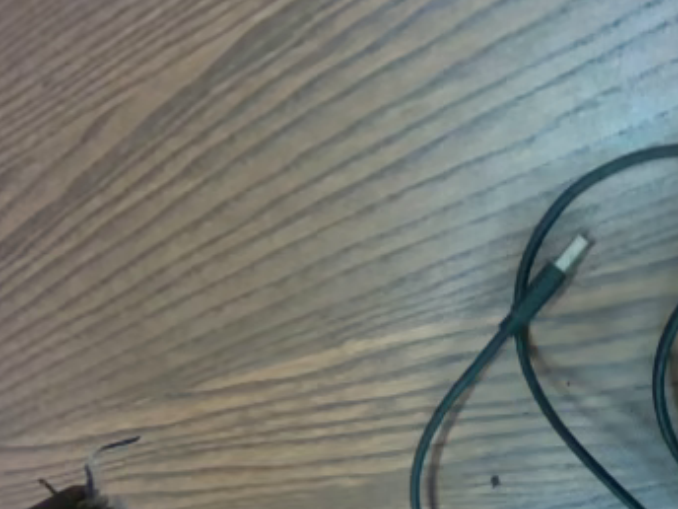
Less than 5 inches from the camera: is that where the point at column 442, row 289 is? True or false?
False.
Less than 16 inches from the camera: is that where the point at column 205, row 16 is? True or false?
True.
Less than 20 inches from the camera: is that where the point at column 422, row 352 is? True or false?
True.
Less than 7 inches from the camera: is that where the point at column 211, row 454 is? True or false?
False.
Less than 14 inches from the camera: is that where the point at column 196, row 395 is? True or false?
True.
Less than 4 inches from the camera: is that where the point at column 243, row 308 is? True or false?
False.
